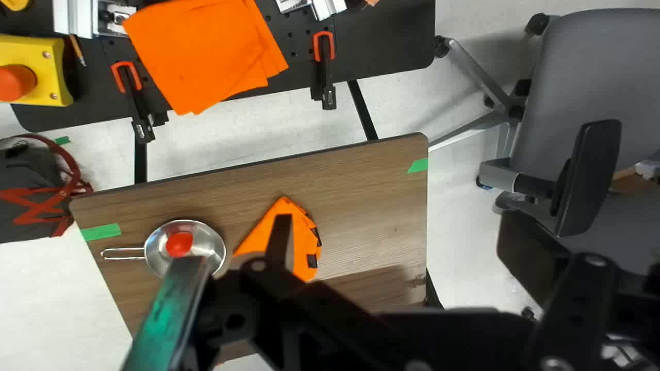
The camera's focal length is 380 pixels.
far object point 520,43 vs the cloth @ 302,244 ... point 520,43
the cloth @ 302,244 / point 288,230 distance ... 60.2 centimeters
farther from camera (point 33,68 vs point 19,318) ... point 19,318
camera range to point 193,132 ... 127.0 centimeters
